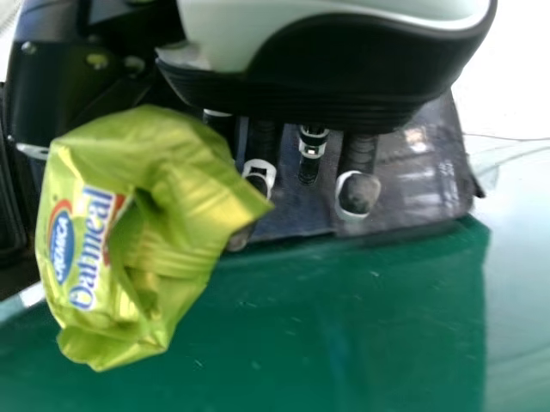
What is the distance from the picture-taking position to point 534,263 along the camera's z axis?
145 millimetres

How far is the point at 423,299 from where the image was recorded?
14.9cm

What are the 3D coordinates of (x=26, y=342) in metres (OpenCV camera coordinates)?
(-0.187, 0.097, 0.157)

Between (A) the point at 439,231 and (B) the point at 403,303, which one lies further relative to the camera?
(A) the point at 439,231

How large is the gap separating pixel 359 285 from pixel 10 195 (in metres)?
0.389

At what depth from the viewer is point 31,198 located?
1.014 ft

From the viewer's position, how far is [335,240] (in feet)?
0.826

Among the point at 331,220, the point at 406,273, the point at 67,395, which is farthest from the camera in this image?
the point at 331,220

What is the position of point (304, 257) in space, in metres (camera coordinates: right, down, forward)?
(0.004, 0.042, 0.232)

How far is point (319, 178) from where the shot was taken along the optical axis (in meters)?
0.244

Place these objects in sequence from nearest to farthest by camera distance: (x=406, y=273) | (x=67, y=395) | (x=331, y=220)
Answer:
(x=67, y=395)
(x=406, y=273)
(x=331, y=220)

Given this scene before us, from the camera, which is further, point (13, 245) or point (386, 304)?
point (13, 245)

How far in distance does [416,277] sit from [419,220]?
5.6cm

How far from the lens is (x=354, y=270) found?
195mm

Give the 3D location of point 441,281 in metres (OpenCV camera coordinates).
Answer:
(0.076, 0.043, 0.159)

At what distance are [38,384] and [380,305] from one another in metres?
0.184

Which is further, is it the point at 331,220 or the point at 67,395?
the point at 331,220

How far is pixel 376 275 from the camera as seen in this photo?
182mm

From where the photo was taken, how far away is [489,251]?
0.576 feet

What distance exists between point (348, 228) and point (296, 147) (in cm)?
7.4

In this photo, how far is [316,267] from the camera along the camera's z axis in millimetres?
212

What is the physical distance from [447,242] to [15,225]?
0.429 m

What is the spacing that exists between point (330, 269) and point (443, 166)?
0.103m
